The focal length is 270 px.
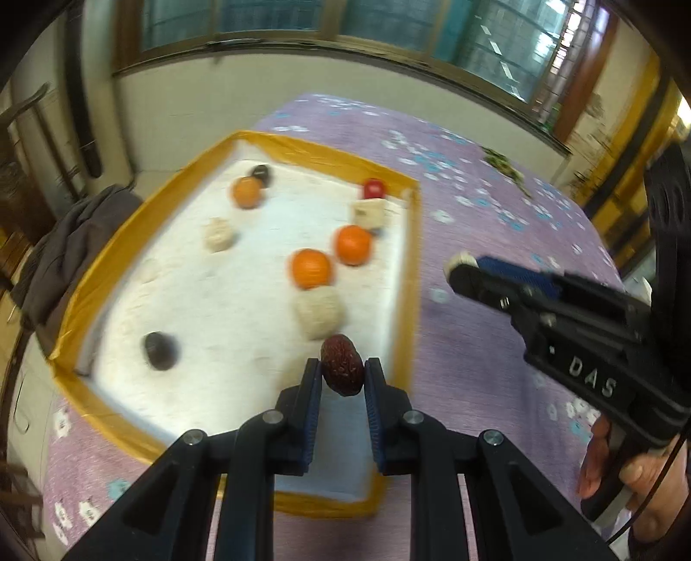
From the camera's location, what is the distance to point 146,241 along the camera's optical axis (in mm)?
184

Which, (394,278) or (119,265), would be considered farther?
(394,278)

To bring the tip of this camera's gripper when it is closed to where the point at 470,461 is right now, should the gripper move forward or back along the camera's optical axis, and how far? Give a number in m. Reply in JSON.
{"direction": "back", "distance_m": 0.067}

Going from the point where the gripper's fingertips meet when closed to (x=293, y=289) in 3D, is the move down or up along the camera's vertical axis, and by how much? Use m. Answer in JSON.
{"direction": "up", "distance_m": 0.041}

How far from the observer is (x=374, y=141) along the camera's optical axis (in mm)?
393

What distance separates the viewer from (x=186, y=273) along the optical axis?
7.50 inches

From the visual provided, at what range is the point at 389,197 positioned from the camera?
0.296 metres

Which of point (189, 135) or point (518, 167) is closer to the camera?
point (518, 167)

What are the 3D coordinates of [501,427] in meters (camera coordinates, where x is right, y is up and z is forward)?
(0.135, -0.110, 0.175)

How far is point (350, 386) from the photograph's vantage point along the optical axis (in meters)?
0.116

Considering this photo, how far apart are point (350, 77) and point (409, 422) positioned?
4.335 ft

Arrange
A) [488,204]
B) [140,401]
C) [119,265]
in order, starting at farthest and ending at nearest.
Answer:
[488,204]
[119,265]
[140,401]

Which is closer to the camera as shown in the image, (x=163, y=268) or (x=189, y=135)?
(x=163, y=268)

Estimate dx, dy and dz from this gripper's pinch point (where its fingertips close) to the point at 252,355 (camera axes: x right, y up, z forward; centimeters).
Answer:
(-6.0, -0.5, 4.1)

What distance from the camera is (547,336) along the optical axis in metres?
0.069

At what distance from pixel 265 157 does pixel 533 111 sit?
1.479 m

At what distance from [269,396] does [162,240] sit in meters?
0.170

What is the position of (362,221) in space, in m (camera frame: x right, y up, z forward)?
(0.020, 0.072, 0.244)

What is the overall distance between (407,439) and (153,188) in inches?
75.33

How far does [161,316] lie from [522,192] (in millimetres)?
650

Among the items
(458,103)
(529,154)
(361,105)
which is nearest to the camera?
(361,105)

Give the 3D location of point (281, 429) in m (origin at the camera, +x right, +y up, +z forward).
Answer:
(-0.019, -0.042, 0.075)

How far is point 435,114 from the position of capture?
977mm

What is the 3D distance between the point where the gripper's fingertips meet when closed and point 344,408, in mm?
54

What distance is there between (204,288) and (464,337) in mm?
224

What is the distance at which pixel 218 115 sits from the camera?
42.60 inches

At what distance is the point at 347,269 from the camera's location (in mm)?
230
